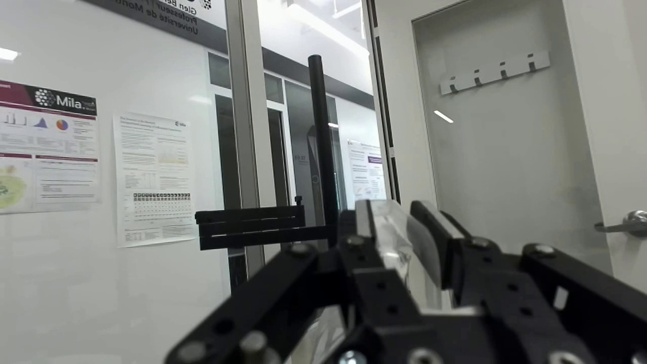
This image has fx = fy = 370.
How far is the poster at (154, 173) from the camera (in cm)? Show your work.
Physical span ≈ 84.7 cm
Edges: (151, 116), (158, 243)
Apparent span = √((158 - 151)² + (243 - 116)²) = 127 px
Distance from the camera = focal length · physical span / apparent span = 370 · 84.7 / 127 = 246.8 cm
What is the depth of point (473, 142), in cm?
198.5
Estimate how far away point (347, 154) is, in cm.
452.5
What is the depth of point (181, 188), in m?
2.621
